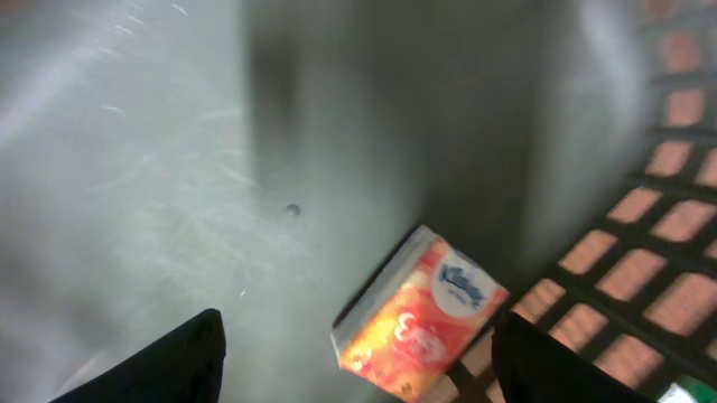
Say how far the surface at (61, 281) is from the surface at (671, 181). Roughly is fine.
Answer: ~29 cm
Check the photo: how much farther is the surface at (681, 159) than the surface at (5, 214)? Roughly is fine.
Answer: ~3 cm
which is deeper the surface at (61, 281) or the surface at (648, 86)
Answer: The surface at (648, 86)
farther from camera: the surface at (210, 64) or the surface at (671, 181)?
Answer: The surface at (671, 181)
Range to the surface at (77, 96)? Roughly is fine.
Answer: ~14 cm
